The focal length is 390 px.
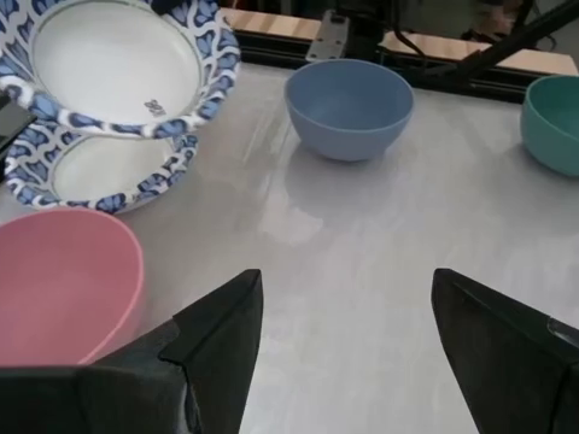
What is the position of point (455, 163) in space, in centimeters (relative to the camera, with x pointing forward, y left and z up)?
(48.6, -21.2, 6.8)

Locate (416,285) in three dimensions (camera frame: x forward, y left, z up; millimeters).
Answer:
(371, -123, -66)

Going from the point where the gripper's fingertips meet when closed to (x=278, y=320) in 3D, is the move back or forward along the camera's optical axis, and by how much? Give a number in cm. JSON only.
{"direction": "forward", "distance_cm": 23.8}

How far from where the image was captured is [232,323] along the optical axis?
0.256 feet

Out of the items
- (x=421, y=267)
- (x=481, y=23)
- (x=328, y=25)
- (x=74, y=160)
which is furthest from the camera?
(x=481, y=23)

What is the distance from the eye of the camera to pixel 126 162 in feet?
1.477

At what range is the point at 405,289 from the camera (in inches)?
14.43

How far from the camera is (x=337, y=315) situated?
34.9cm

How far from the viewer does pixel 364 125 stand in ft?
1.735

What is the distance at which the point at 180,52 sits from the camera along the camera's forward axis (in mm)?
374

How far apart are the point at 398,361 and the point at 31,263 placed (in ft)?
1.039

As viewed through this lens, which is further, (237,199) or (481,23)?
(481,23)

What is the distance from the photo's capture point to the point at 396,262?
0.387 meters

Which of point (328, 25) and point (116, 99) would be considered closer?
point (116, 99)

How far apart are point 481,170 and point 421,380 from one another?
0.288 m

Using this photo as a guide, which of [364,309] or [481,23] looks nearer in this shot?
[364,309]

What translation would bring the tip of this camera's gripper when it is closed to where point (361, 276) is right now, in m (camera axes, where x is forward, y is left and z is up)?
(0.268, -0.054, -0.038)

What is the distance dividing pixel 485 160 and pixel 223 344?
504mm

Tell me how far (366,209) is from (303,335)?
0.165 m

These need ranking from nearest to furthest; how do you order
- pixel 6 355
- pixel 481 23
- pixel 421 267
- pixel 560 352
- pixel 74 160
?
pixel 560 352 < pixel 6 355 < pixel 421 267 < pixel 74 160 < pixel 481 23

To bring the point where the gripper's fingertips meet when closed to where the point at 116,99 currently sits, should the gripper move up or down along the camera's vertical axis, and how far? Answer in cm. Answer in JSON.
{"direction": "up", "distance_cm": 12.0}

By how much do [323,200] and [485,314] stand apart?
36.7 cm

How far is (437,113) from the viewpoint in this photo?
21.81 inches

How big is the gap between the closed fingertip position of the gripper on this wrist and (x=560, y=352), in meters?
0.057

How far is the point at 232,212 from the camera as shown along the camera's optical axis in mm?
427

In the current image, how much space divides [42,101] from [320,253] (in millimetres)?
259

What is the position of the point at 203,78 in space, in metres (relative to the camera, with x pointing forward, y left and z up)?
(0.360, 0.078, 0.125)
